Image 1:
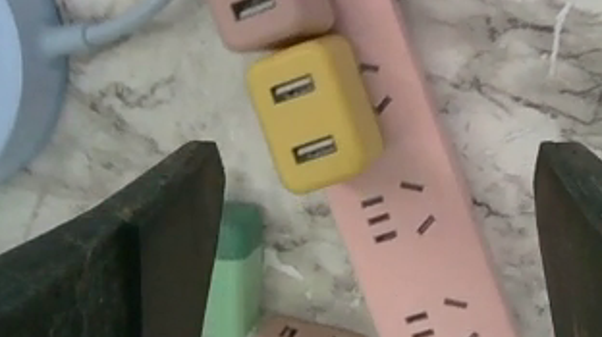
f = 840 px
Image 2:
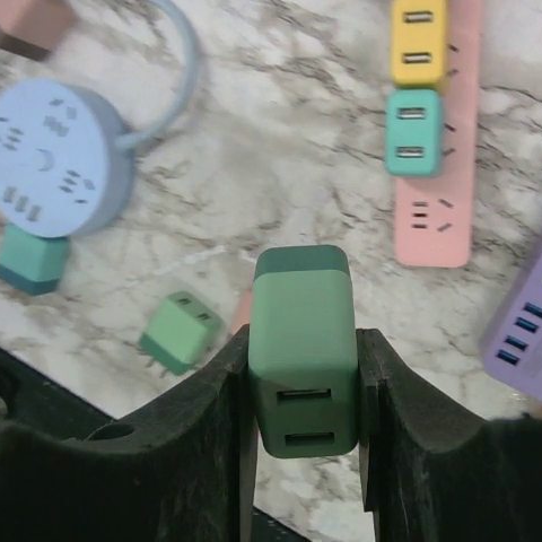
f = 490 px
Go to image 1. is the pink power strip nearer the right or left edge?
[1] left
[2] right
[2]
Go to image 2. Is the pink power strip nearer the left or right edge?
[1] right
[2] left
[1]
